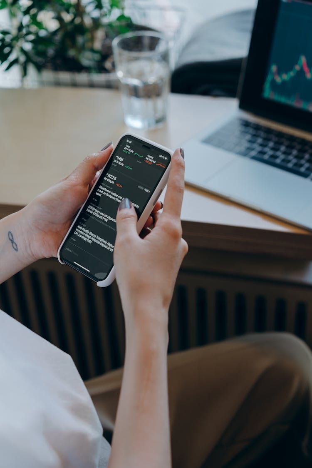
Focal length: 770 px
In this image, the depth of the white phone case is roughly 0.68 m.
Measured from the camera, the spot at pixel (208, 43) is 1.09 m away.
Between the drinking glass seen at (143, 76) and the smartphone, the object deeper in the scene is the drinking glass.
